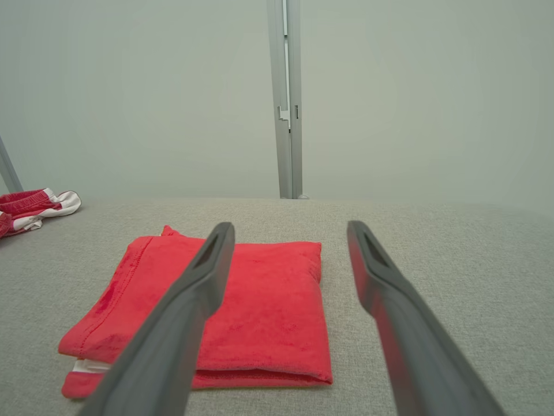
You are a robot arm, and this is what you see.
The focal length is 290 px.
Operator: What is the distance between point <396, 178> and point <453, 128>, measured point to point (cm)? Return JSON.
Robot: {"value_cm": 18.5}
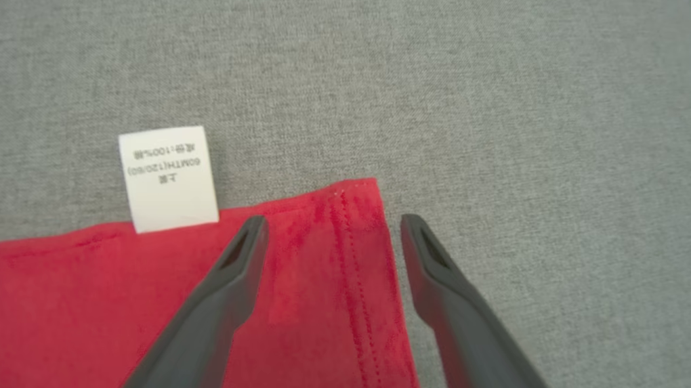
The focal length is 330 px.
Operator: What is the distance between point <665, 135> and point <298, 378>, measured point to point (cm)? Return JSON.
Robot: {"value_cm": 20.9}
